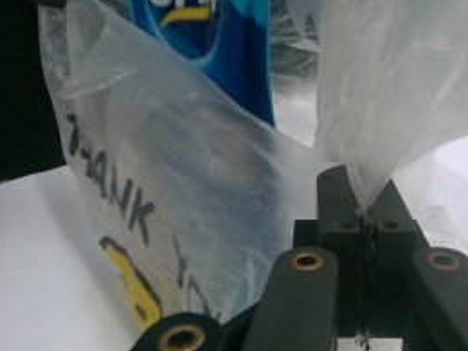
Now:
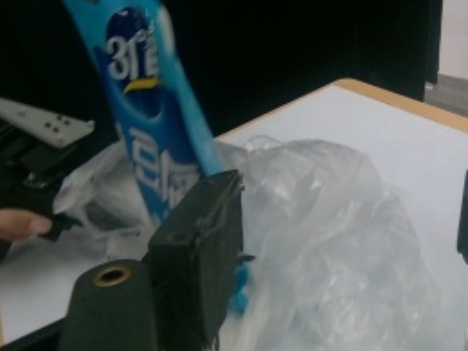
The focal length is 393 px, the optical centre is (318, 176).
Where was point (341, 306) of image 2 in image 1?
hidden
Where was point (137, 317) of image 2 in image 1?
on the gripper
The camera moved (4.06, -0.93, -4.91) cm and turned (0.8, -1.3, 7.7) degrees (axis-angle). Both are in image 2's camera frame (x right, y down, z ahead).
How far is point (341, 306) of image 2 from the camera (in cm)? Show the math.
In image 1: hidden, so can't triangulate
Depth by eye ≈ 30.6 cm
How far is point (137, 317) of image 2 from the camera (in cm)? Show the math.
In image 1: it moves with the camera, so can't triangulate
Depth by eye ≈ 5.6 cm
